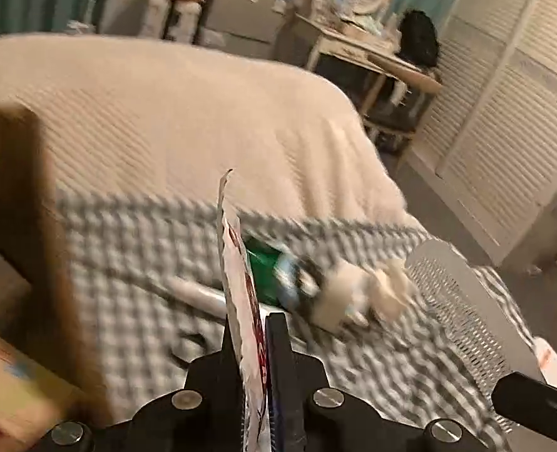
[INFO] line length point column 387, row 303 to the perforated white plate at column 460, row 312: 13 cm
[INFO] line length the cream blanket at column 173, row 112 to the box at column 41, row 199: 32 cm
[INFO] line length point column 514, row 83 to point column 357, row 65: 100 cm
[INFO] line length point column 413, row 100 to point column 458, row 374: 231 cm
